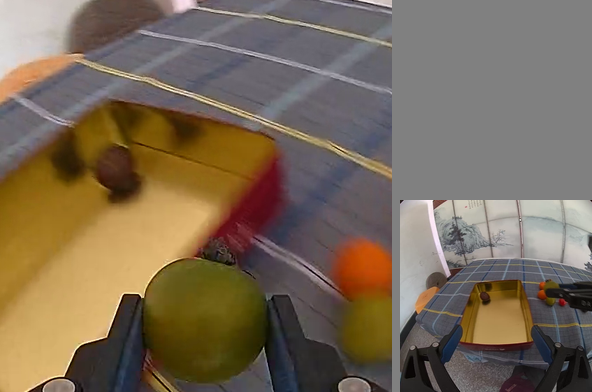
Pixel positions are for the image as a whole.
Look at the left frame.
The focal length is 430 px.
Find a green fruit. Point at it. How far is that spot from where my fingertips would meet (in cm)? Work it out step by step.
Where the fingertips would meet: pixel (209, 315), depth: about 12.9 cm
Green fruit: pixel (206, 329), depth: about 10.1 cm
Forward = object depth - fingertip depth = 10.1 - 12.9 = -2.8 cm
Right of the fingertips: about -0.1 cm
Down from the fingertips: about -0.4 cm
Distance = sqrt(forward^2 + right^2 + down^2) = sqrt((-2.8)^2 + (-0.1)^2 + (-0.4)^2) = 2.8 cm
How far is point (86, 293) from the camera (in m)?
0.273
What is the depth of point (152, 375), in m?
0.222
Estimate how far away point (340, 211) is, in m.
0.284
